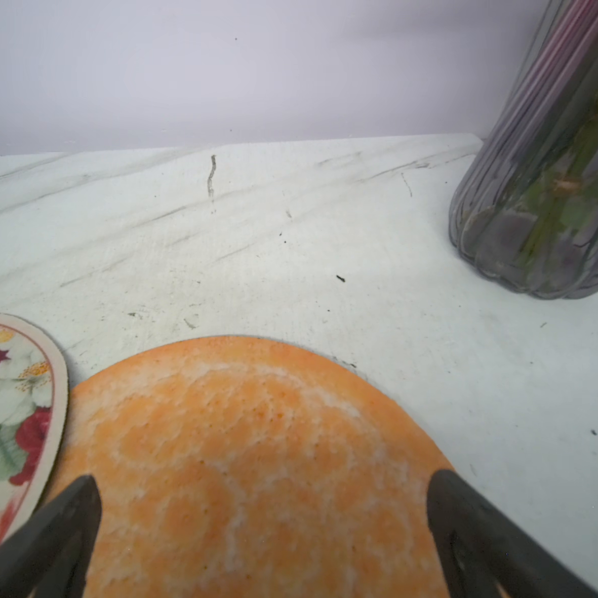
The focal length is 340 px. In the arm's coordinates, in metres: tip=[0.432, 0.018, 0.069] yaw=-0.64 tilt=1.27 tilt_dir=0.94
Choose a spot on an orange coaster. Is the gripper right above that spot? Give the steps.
Orange coaster: at (254, 421)
Where the gripper would land: (264, 544)
Gap right in the picture ≈ -0.005 m
Gap up in the picture ≈ 0.046 m
Picture right, in the arm's axes = (cos(yaw), sin(yaw)) = (cos(-0.64), sin(-0.64)) = (0.802, -0.597)
Picture up, in the arm's axes = (-sin(yaw), cos(yaw)) = (0.597, 0.802)
Move = gap right × picture right + gap up × picture up = -0.005 × (0.802, -0.597) + 0.046 × (0.597, 0.802) = (0.023, 0.040) m
Goal = tip + move = (0.432, 0.018) + (0.023, 0.040) = (0.455, 0.058) m
Distance to move = √(0.023² + 0.040²) = 0.046 m
Lined up (within 0.02 m)? 0.046 ≥ 0.02, so no
